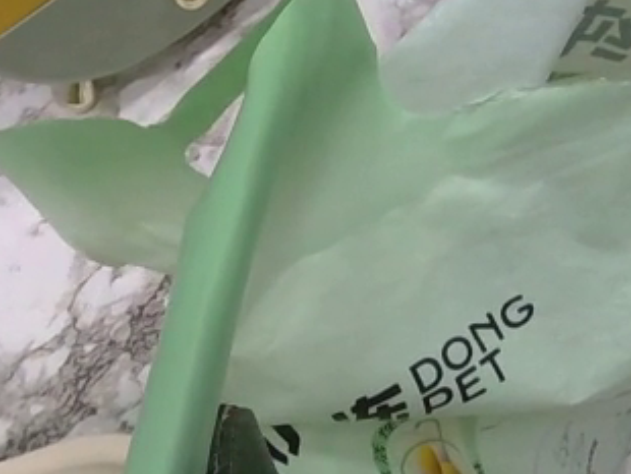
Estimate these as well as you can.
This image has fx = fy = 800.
[INFO] range to the spot at 459,151: 16.3 centimetres.
[INFO] the spot at 296,332 depth (from camera): 16.0 centimetres.
[INFO] the spot at 599,243 camera range: 17.0 centimetres.
